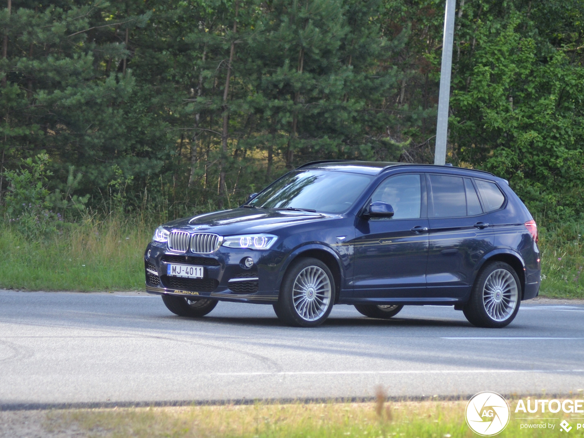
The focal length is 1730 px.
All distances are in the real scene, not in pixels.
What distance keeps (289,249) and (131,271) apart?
462 inches

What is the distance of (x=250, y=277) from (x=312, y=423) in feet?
26.6

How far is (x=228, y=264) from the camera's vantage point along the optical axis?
17.9 meters

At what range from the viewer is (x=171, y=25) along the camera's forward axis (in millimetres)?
61150

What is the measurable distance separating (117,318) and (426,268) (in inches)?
146

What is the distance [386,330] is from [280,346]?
4.03 meters

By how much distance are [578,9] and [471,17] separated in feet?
21.0

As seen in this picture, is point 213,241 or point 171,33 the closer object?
point 213,241

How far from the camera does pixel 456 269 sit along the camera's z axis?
68.8 ft

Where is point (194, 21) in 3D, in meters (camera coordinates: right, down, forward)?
(-3.44, -6.93, 60.68)

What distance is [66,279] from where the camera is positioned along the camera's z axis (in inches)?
1059

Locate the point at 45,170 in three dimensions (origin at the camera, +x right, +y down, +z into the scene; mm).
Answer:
(-6853, -1355, 48039)

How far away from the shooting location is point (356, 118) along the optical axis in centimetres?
5490

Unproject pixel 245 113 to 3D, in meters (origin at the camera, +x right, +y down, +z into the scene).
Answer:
(-1.41, -3.17, 52.16)

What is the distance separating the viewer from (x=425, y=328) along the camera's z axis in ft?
67.5

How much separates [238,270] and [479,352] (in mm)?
2789

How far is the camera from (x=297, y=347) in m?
15.9

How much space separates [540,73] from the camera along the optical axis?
55519mm

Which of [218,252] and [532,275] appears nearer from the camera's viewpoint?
[218,252]

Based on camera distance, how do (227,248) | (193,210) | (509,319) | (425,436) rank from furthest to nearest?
(193,210)
(509,319)
(227,248)
(425,436)

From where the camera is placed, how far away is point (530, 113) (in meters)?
55.6

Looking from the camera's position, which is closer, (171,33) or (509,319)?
(509,319)

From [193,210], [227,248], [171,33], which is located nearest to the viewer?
[227,248]
